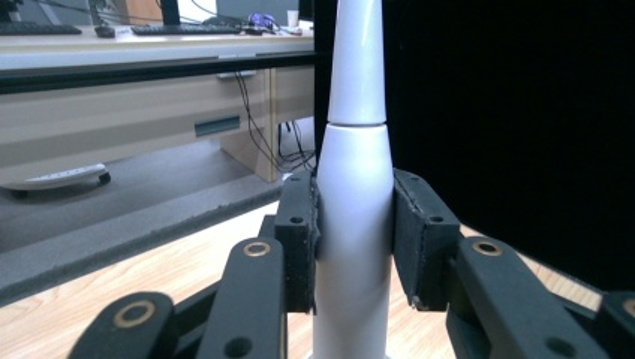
The distance between the lens and the spot at pixel (273, 247) is 0.070 metres.
The distance between the lens and the spot at pixel (560, 26) is 0.505 metres.
The distance between the lens and the spot at pixel (108, 228) is 1.406 metres.
The distance between the lens and the spot at pixel (418, 118) is 0.764 metres.
